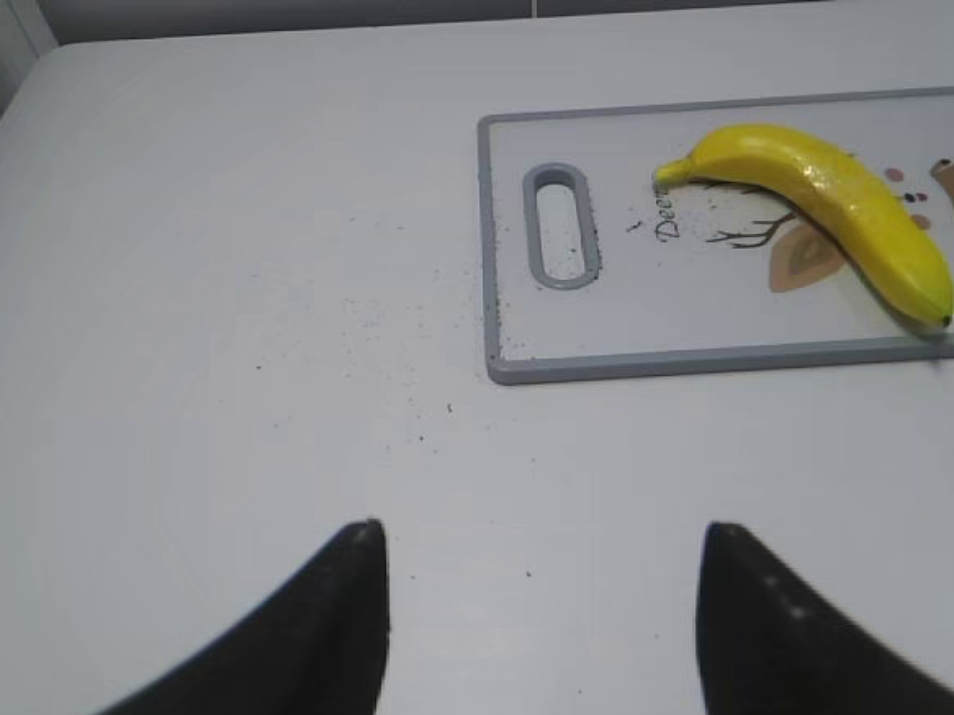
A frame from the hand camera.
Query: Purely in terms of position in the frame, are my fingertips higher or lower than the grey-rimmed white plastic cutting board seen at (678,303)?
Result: lower
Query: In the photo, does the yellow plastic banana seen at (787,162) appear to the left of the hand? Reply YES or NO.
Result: NO
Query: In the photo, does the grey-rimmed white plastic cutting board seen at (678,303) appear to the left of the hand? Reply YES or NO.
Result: NO
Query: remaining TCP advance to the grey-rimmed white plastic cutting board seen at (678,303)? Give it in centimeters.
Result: 33.4cm
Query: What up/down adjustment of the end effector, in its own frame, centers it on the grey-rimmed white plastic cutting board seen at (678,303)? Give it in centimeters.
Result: down 5.0cm
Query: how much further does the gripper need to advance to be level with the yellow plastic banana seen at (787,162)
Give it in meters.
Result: 0.383m
